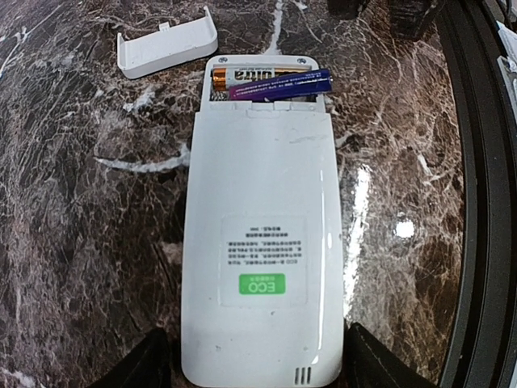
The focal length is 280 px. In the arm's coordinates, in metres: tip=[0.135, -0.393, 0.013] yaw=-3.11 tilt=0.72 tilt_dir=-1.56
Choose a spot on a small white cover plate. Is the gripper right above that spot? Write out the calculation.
Small white cover plate: at (166, 44)
Spot straight below the gripper: (258, 342)
Offset right in the image ≈ -0.048 m
Offset up in the image ≈ 0.146 m
Image right, in the arm's axes = (cos(yaw), sin(yaw)) = (cos(-3.11), sin(-3.11)) = (-1.000, -0.032)
Image up, in the arm's axes = (-sin(yaw), cos(yaw)) = (0.032, -1.000)
Move = offset right * image right + offset up * image up = -0.048 * (-1.000, -0.032) + 0.146 * (0.032, -1.000) = (0.053, -0.144) m
Goal = tip + move = (0.135, -0.393) + (0.053, -0.144) = (0.188, -0.537) m
Distance to move = sqrt(0.053^2 + (-0.144)^2) = 0.153 m
Lined up (within 0.02 m)? 0.153 >= 0.02, so no
